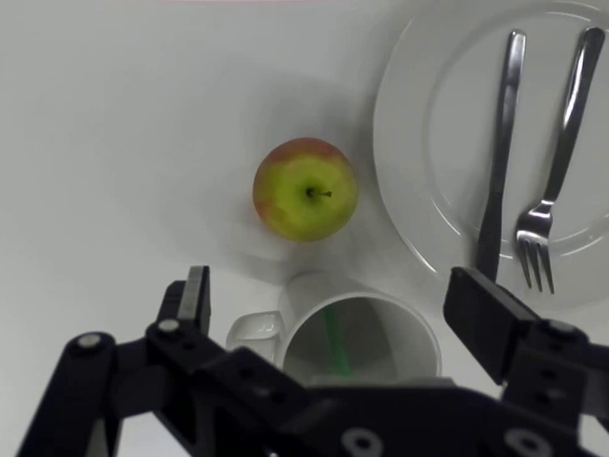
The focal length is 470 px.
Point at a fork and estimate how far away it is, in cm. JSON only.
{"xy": [533, 230], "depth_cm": 34.5}
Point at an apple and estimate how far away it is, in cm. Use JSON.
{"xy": [304, 185], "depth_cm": 27.6}
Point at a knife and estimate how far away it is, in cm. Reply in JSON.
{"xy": [488, 256], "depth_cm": 33.7}
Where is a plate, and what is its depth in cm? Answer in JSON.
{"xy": [434, 115], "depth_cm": 32.7}
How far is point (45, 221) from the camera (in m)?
0.337
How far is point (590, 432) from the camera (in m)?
0.382
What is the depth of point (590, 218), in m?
0.350
